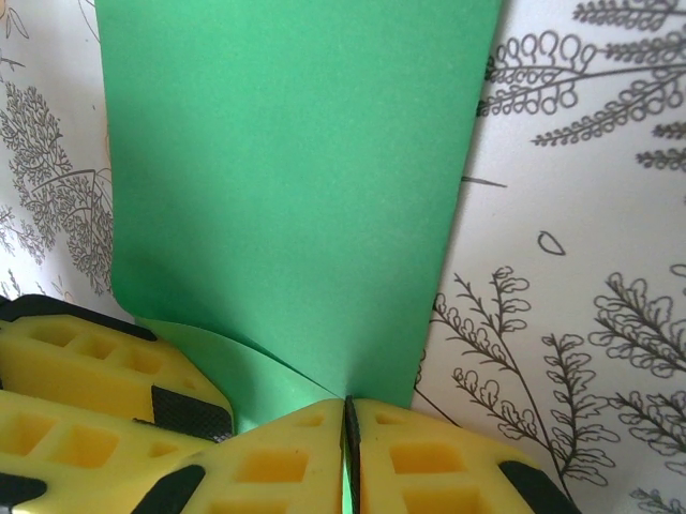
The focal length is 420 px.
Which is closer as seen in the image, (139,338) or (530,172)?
(530,172)

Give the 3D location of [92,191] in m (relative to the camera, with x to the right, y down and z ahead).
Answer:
(-0.077, -0.020, 0.126)

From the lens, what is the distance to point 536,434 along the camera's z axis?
0.229 ft

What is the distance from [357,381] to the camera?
0.089 metres

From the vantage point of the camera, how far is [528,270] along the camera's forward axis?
0.204 feet

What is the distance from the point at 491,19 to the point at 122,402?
0.116 meters

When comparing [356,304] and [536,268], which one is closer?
[536,268]

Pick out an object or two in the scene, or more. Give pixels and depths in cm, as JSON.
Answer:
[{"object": "sheet", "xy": [291, 182], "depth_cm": 8.2}]

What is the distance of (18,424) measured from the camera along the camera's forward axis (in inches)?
3.28

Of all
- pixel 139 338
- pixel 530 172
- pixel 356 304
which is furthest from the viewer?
pixel 139 338

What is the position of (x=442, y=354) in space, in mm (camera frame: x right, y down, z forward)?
(17, 18, 75)

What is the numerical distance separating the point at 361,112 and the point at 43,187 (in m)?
0.133

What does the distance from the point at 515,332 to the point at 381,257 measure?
2.6 cm

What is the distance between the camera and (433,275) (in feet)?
0.233

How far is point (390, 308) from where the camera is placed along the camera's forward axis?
0.256 feet

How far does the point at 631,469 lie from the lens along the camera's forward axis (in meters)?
0.063

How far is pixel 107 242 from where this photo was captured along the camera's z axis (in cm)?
13.1
